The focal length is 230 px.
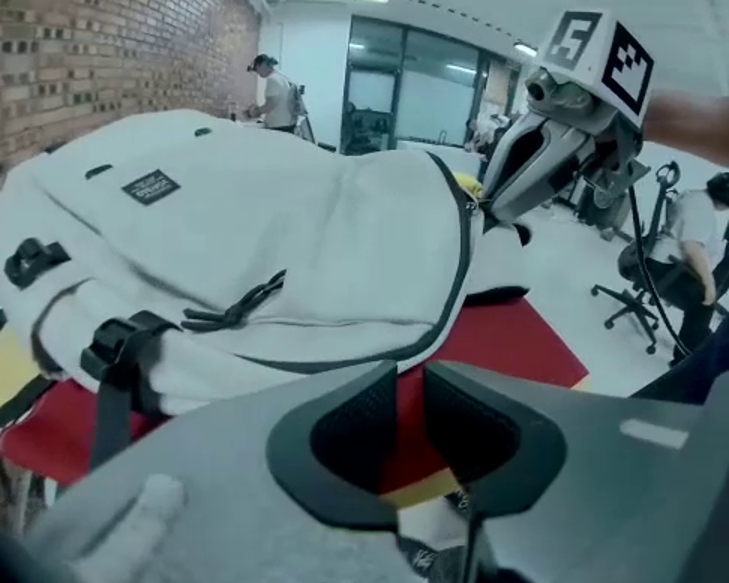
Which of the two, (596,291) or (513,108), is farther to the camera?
(513,108)

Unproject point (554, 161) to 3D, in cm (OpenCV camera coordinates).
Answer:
(13.8, -9.3, 11.2)

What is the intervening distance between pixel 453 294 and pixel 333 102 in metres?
3.988

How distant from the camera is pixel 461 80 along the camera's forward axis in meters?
2.720

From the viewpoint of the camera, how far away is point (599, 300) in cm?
152.4

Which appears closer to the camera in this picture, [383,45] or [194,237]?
[194,237]

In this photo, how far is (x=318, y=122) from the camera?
297.3cm

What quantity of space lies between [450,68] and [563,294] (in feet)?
13.506

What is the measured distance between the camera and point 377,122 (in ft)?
10.336

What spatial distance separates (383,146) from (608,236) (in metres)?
4.244

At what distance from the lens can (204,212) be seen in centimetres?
15.7

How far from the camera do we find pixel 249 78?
2049mm

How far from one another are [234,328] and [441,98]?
4.639m

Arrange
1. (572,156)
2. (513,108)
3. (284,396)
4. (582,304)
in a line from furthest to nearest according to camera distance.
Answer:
(513,108), (582,304), (572,156), (284,396)

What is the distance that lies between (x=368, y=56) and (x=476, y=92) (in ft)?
6.854

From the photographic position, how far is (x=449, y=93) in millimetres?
2891

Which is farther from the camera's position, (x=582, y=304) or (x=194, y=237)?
(x=582, y=304)

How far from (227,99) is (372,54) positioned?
239.2 centimetres

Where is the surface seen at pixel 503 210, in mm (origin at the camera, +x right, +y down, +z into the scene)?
(116, -66, 158)

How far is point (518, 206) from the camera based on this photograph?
0.149 m

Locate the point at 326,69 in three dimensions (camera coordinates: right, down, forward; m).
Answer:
(-0.734, -3.264, 2.450)

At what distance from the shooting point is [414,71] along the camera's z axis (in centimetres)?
262.1

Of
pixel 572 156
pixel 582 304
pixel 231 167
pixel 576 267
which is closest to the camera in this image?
pixel 572 156
